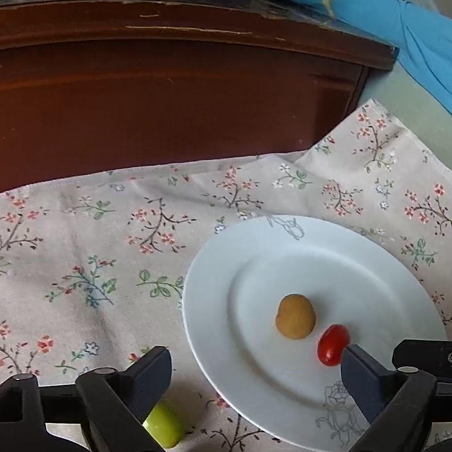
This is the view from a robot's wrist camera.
> Should someone behind the camera, looking the same way, grab the brown kiwi-like fruit seen at [294, 322] with their right or left hand to avoid reaching across their body? Return JSON.
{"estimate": "right"}
> In a per-half count of items, which half's total, left or right, does the cloth seen at [57, 279] not add to? Return JSON.
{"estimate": "right"}
